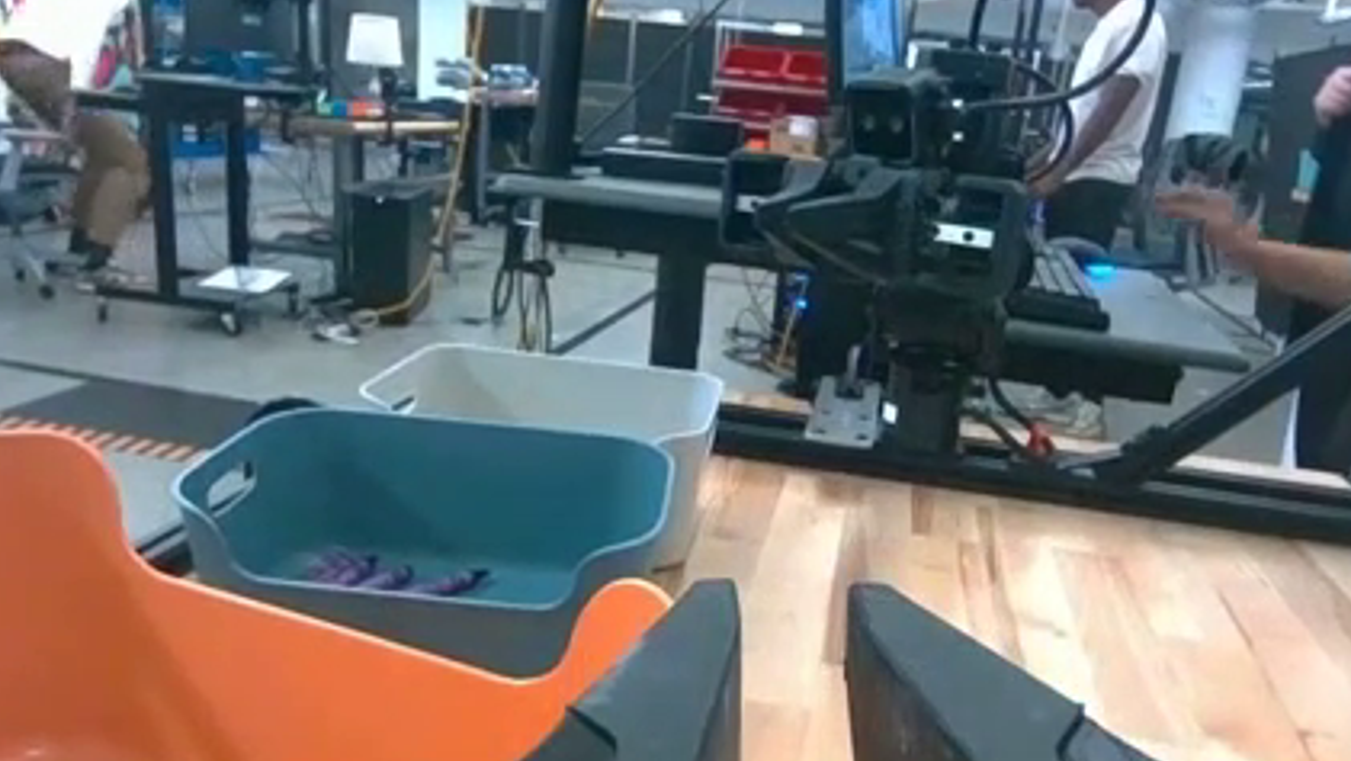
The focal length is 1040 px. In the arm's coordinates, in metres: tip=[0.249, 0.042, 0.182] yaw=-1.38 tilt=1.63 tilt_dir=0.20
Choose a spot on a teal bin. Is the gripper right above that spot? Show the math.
Teal bin: at (518, 502)
Where the gripper would land: below the picture
Gap right in the picture ≈ -0.095 m
Gap up in the picture ≈ 0.409 m
Picture right, in the arm's axes = (cos(yaw), sin(yaw)) = (cos(-1.38), sin(-1.38)) = (0.190, -0.982)
Picture up, in the arm's axes = (-sin(yaw), cos(yaw)) = (0.982, 0.190)
Move = gap right × picture right + gap up × picture up = -0.095 × (0.190, -0.982) + 0.409 × (0.982, 0.190) = (0.384, 0.171) m
New position = tip + move = (0.249, 0.042) + (0.384, 0.171) = (0.633, 0.213) m
Distance to move = √(0.384² + 0.171²) = 0.420 m
Lined up (within 0.02 m)? 0.420 ≥ 0.02, so no
